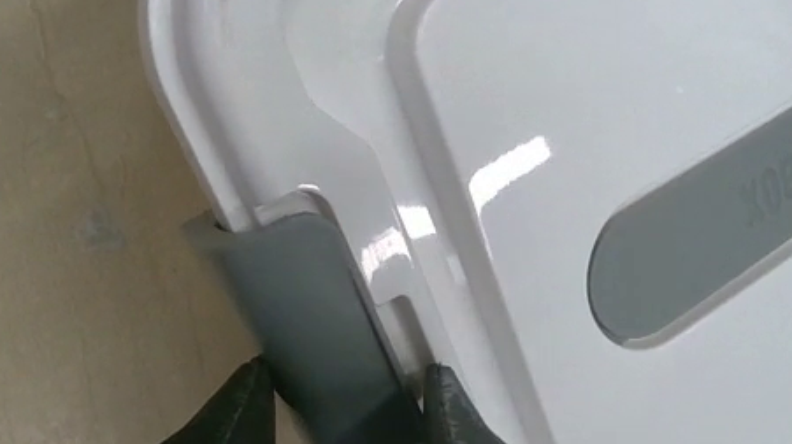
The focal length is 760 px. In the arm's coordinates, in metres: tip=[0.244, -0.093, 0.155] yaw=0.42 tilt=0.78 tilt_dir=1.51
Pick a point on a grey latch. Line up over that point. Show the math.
Grey latch: pixel (313, 283)
Where the gripper would land: (353, 375)
Error right in the image ≈ -0.011 m
Error up in the image ≈ 0.021 m
Image right, in the arm's axes = (cos(yaw), sin(yaw)) = (cos(0.42), sin(0.42)) = (0.913, 0.408)
Image up, in the arm's axes = (-sin(yaw), cos(yaw)) = (-0.408, 0.913)
Move = error right * image right + error up * image up = -0.011 * (0.913, 0.408) + 0.021 * (-0.408, 0.913) = (-0.019, 0.015) m
New position = tip + move = (0.244, -0.093) + (-0.019, 0.015) = (0.225, -0.078) m
Distance to move = sqrt((-0.019)^2 + 0.015^2) = 0.024 m
Lined up already (within 0.02 m)? 0.024 >= 0.02, so no
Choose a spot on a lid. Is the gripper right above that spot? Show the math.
Lid: pixel (726, 53)
Where the gripper would land: (353, 375)
Error right in the image ≈ 0.089 m
Error up in the image ≈ 0.064 m
Image right, in the arm's axes = (cos(yaw), sin(yaw)) = (cos(0.42), sin(0.42)) = (0.913, 0.408)
Image up, in the arm's axes = (-sin(yaw), cos(yaw)) = (-0.408, 0.913)
Move = error right * image right + error up * image up = 0.089 * (0.913, 0.408) + 0.064 * (-0.408, 0.913) = (0.055, 0.095) m
New position = tip + move = (0.244, -0.093) + (0.055, 0.095) = (0.299, 0.002) m
Distance to move = sqrt(0.055^2 + 0.095^2) = 0.110 m
Lined up (within 0.02 m)? 0.110 >= 0.02, so no
